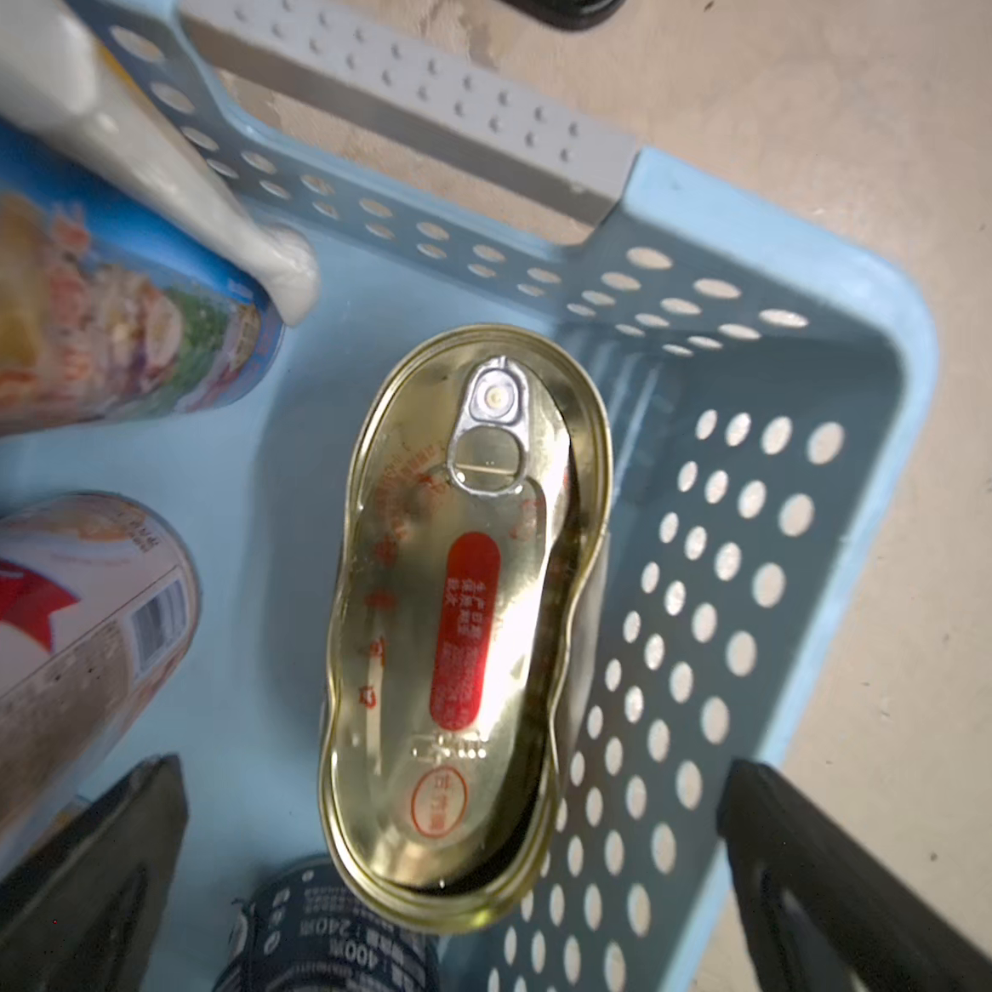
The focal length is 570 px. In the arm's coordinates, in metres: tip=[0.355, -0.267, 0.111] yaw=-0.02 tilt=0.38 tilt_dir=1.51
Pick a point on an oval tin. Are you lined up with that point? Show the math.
Oval tin: pixel (465, 626)
Spot straight below the gripper: (463, 694)
Gap right in the picture ≈ 0.001 m
Gap up in the picture ≈ 0.015 m
Picture right, in the arm's axes = (cos(yaw), sin(yaw)) = (cos(-0.02), sin(-0.02)) = (1.000, -0.020)
Picture up, in the arm's axes = (-sin(yaw), cos(yaw)) = (0.020, 1.000)
Move = gap right * picture right + gap up * picture up = 0.001 * (1.000, -0.020) + 0.015 * (0.020, 1.000) = (0.001, 0.015) m
New position = tip + move = (0.355, -0.267) + (0.001, 0.015) = (0.356, -0.252) m
Distance to move = sqrt(0.001^2 + 0.015^2) = 0.015 m
Lined up (within 0.02 m)? 0.015 < 0.02, so yes
